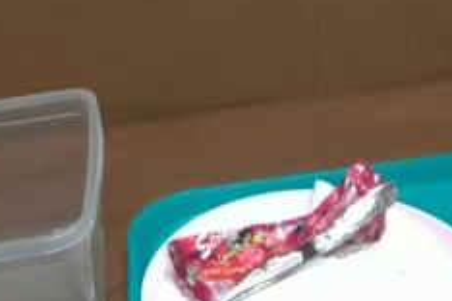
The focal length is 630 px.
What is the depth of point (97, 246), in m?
0.313
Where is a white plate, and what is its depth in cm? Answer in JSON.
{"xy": [418, 282], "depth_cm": 34.7}
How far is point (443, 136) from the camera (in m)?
0.518
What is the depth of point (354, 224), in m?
0.360
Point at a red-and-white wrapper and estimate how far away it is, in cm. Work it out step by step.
Position in the image: (221, 257)
Opposite edges: (178, 282), (356, 208)
Apparent size = sqrt((356 - 178)^2 + (282 - 208)^2) = 193 px
True size: about 11.3 cm
Depth = focal length * true size / apparent size = 630 * 11.3 / 193 = 36.9 cm
